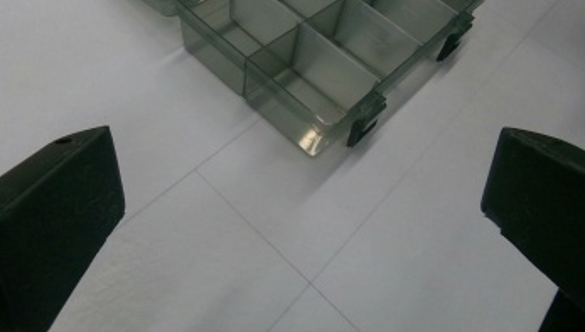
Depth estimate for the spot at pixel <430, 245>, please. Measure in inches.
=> Approximately 8.6 in.
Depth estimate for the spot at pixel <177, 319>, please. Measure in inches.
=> Approximately 6.9 in.
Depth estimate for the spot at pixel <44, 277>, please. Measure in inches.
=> Approximately 2.5 in.
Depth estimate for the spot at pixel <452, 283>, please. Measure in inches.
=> Approximately 8.2 in.
